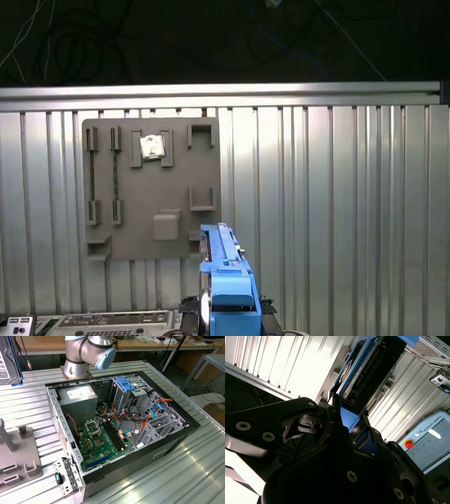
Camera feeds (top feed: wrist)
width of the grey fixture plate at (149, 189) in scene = 8.0 inches
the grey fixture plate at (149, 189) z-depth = 19.4 inches
